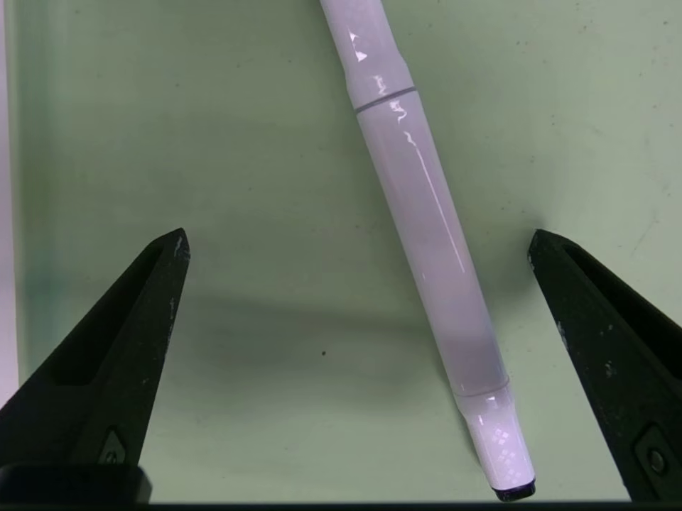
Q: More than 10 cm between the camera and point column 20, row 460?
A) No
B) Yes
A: A
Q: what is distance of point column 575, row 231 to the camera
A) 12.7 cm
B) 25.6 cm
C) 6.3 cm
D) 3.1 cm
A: A
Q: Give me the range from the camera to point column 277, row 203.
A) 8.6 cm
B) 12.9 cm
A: B
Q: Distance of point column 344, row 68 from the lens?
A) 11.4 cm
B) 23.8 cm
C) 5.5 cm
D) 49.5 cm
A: A
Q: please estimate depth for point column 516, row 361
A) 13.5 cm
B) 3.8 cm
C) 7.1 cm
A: A
